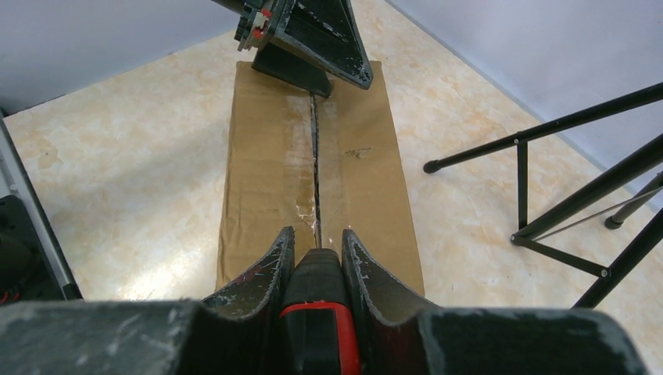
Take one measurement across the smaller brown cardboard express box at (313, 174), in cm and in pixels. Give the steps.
True span ~ 14.9 cm
Opposite edges: (226, 172), (403, 178)
Apparent span = sqrt((403 - 226)**2 + (178 - 172)**2) = 177 px
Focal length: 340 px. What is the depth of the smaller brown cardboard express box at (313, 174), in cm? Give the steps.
Depth = focal length * true span / apparent span = 340 * 14.9 / 177 = 28.6 cm
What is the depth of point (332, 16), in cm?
22.8
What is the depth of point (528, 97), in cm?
60.9
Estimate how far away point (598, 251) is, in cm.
47.1
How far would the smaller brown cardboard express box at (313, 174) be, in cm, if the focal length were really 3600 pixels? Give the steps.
Depth = focal length * true span / apparent span = 3600 * 14.9 / 177 = 303.1 cm
